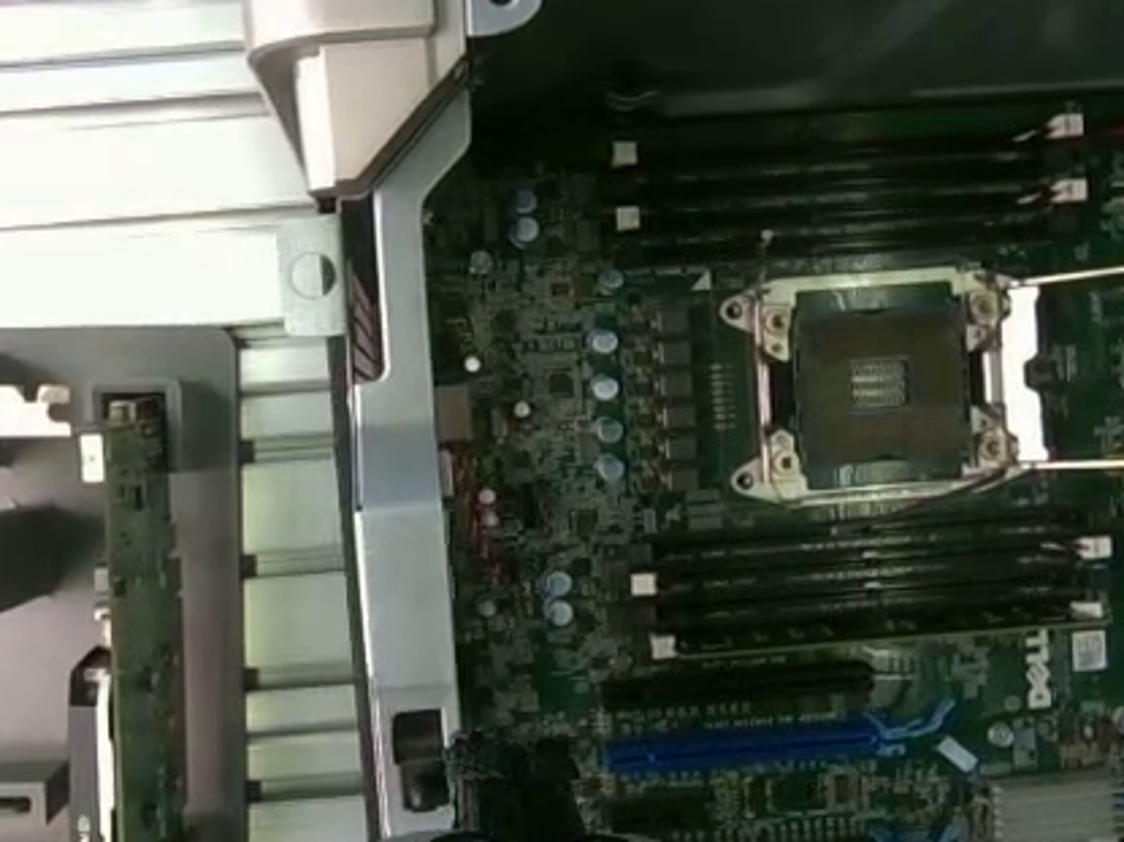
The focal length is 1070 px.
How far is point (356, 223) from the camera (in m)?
0.22
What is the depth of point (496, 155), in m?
0.35
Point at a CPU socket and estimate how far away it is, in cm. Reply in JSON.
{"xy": [868, 364], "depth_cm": 35.1}
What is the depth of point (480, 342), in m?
0.35
